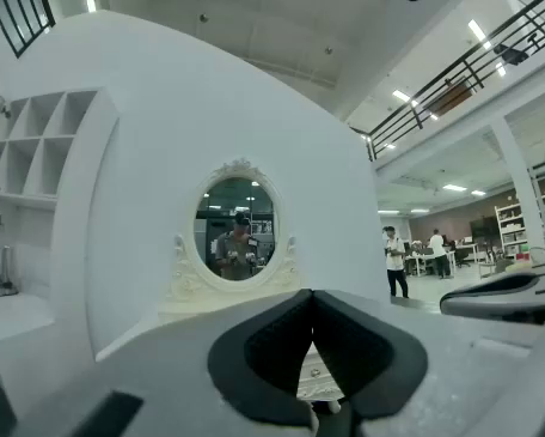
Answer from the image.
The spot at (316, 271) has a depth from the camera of 1015mm.
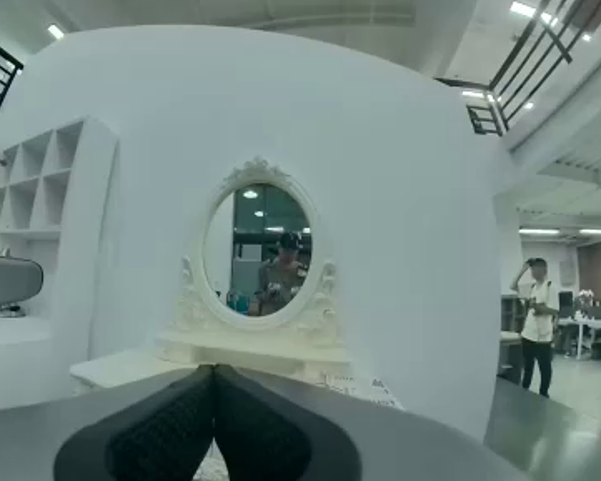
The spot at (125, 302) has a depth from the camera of 942mm.
